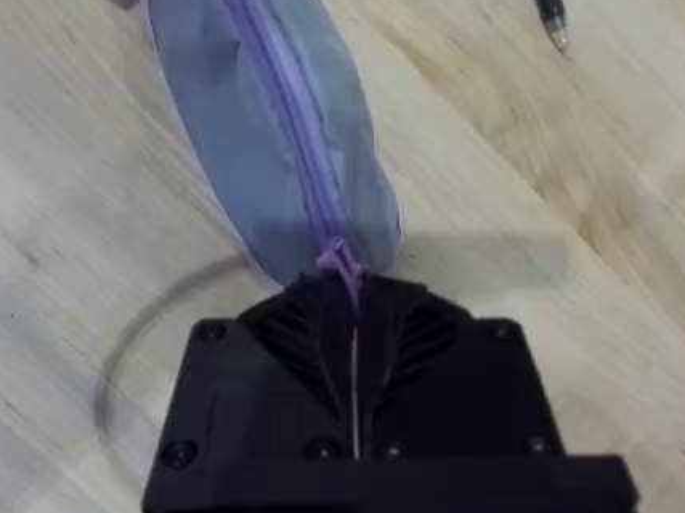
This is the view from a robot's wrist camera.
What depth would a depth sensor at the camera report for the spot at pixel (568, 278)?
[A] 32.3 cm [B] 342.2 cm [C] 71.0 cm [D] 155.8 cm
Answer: [A] 32.3 cm
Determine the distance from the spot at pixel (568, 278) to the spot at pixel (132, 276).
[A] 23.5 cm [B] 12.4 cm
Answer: [A] 23.5 cm
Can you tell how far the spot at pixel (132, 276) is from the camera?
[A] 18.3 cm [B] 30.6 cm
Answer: [B] 30.6 cm
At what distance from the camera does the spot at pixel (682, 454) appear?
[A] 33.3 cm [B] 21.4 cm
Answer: [A] 33.3 cm
